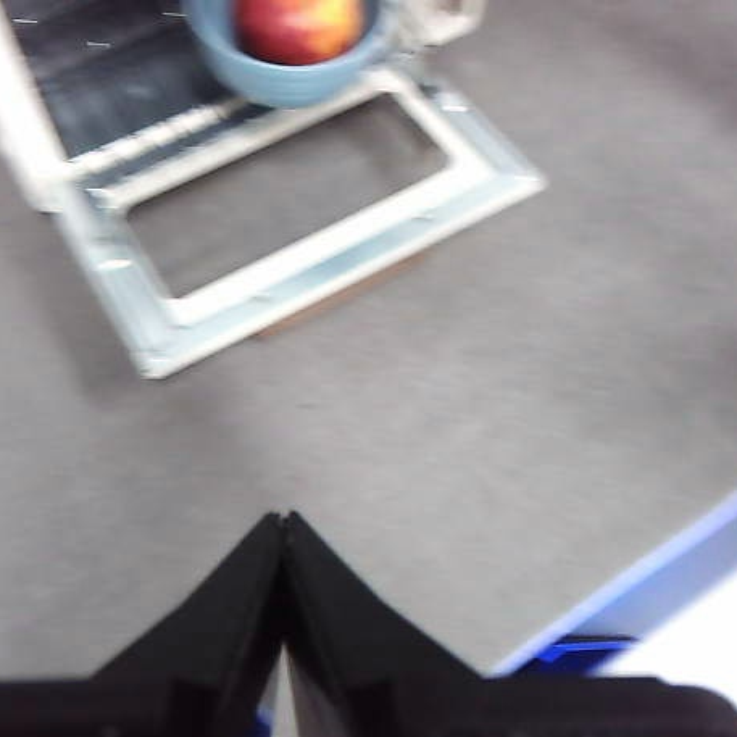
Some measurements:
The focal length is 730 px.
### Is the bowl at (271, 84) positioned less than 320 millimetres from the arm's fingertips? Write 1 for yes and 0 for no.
0

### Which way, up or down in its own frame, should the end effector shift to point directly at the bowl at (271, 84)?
up

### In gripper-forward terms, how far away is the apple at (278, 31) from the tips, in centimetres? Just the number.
42.3

